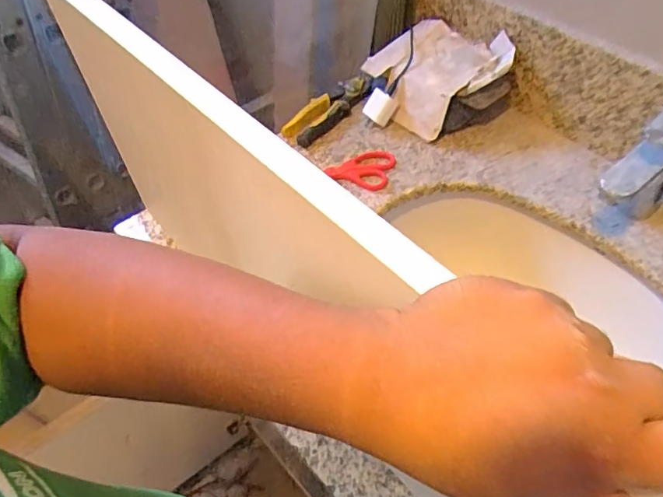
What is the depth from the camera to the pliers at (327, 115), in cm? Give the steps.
Edge pixels: (289, 141), (370, 76)
True span parallel to the image plane ≈ 16.7 cm
Span in pixels = sqrt((370 - 289)^2 + (141 - 76)^2) = 104 px
Focal length ≈ 510 px
Distance from the camera = focal length * true span / span in pixels = 510 * 16.7 / 104 = 81.9 cm
